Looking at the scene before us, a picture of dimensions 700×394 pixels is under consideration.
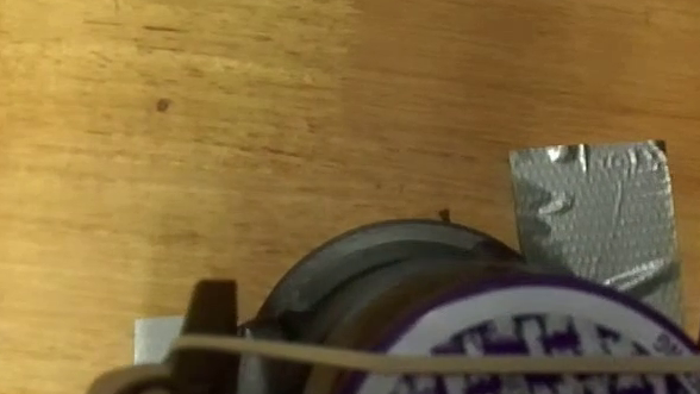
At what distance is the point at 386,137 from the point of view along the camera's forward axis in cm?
26.6

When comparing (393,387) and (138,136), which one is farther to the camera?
(138,136)

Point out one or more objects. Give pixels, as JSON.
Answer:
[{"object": "pale rubber band", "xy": [470, 363]}]

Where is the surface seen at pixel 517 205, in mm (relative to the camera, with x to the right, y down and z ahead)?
(50, 2, 266)

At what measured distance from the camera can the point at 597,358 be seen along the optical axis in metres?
0.139

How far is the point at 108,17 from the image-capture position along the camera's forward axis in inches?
10.44

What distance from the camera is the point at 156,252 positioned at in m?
0.261

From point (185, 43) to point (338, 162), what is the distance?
6.0 cm

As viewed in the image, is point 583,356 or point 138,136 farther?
point 138,136

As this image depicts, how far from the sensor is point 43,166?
0.261 m

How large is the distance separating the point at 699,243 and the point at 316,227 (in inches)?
4.55

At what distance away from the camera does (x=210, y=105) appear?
0.868 ft

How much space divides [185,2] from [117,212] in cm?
6.8

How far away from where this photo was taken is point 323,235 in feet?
0.863

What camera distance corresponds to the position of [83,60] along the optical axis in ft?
0.866

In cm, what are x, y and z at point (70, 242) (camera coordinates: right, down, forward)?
(-8.4, 1.4, 26.0)

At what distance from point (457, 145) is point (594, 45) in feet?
0.172
